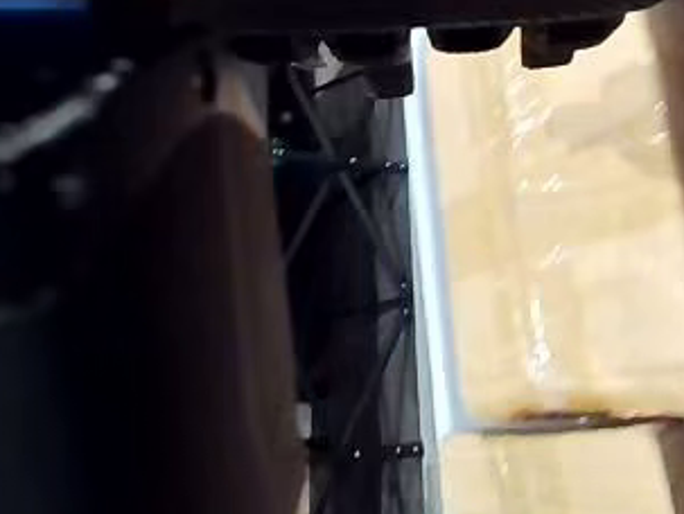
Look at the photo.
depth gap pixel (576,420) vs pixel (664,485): 3.7 centimetres
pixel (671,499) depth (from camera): 18.3 centimetres
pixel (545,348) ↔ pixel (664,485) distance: 5.8 centimetres
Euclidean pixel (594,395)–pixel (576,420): 1.5 centimetres
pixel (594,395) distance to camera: 21.1 centimetres
